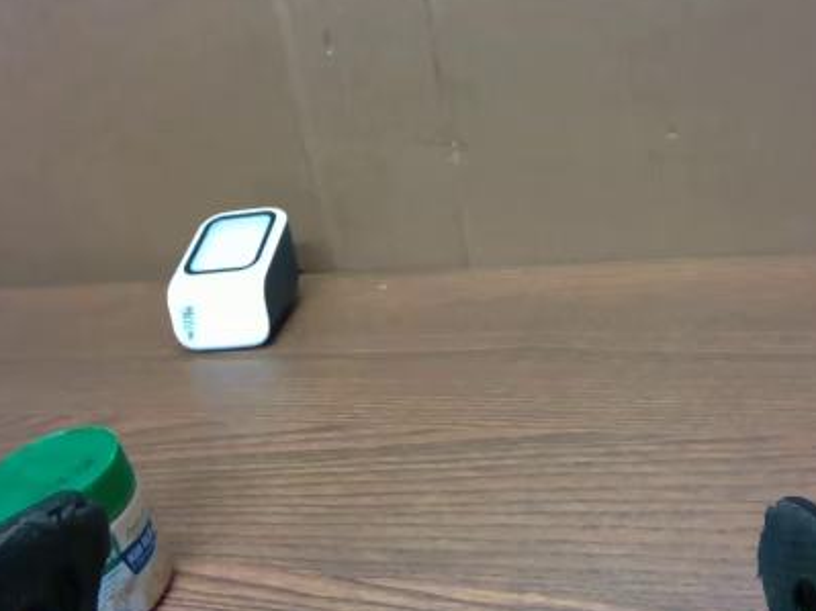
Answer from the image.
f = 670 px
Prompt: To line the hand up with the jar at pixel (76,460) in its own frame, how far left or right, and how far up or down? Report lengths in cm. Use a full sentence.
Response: To center the jar at pixel (76,460) on the tool axis, the gripper moves 18 cm left and 13 cm down.

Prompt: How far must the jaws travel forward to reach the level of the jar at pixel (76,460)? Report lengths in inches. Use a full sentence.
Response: The approach-axis offset between the TCP and the jar at pixel (76,460) is 7 in.

